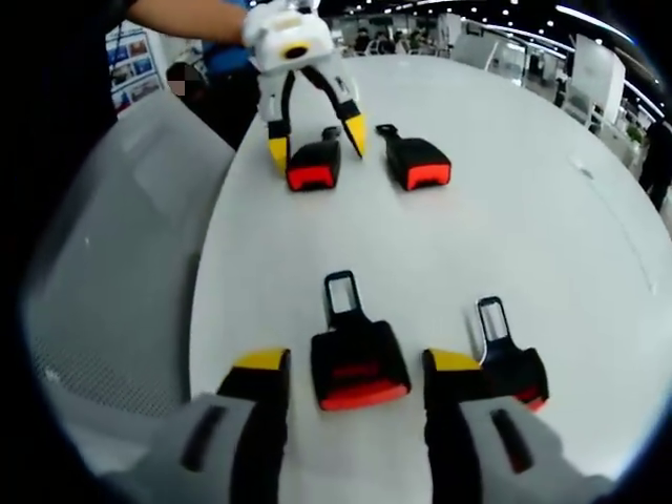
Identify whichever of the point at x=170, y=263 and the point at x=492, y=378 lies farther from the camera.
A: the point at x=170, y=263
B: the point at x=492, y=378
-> A
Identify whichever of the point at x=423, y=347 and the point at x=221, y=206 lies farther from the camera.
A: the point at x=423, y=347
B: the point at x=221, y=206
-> B
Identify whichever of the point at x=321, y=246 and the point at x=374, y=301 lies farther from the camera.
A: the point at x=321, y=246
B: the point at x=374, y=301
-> A
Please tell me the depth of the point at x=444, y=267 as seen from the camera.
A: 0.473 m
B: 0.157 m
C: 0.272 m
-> B
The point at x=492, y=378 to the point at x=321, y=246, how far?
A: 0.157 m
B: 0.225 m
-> A
